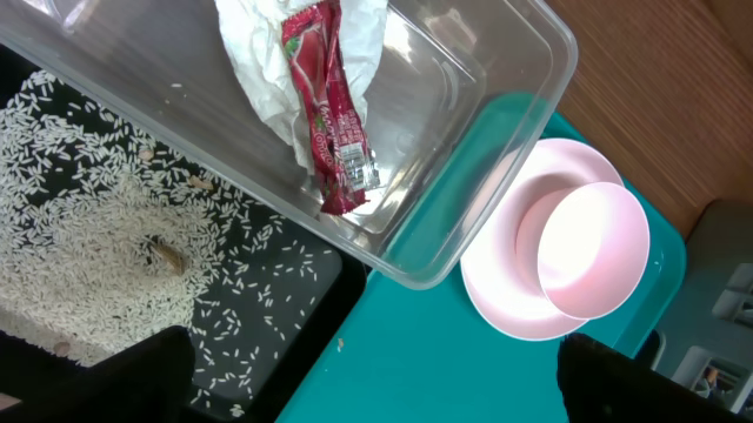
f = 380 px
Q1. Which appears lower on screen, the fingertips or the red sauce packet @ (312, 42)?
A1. the fingertips

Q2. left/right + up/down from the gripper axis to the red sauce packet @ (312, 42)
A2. 1.7 in to the left, then 2.5 in up

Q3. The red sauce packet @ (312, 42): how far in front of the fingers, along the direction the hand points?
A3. 7.7 in

